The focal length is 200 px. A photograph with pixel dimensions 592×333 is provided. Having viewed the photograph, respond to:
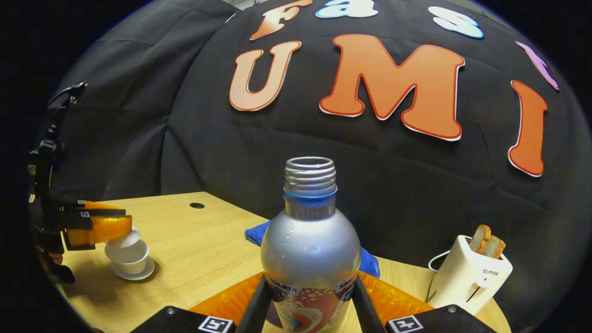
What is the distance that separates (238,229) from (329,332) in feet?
1.54

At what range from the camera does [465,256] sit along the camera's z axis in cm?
19.8

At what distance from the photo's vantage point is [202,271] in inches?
11.18

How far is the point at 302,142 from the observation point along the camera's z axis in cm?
55.2

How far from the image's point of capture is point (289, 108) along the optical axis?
56.7 centimetres

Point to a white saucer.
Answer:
(143, 274)

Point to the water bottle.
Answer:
[310, 253]

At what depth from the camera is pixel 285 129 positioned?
58.0cm

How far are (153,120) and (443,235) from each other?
52.69 inches

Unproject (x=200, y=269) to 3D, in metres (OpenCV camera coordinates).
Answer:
(-0.186, 0.211, 0.289)

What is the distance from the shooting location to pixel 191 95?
0.86 m

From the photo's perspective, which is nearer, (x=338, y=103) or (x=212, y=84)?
(x=338, y=103)

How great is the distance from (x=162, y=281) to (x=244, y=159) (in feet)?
1.75

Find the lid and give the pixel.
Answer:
(124, 239)

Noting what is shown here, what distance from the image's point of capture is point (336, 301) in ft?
0.30

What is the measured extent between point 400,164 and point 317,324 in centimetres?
41.4

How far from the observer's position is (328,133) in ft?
1.65

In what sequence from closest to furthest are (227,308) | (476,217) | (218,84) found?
(227,308), (476,217), (218,84)

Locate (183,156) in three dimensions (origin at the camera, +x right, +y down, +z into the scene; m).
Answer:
(-0.586, -0.079, 0.900)

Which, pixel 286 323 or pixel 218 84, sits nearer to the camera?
pixel 286 323

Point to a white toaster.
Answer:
(469,274)
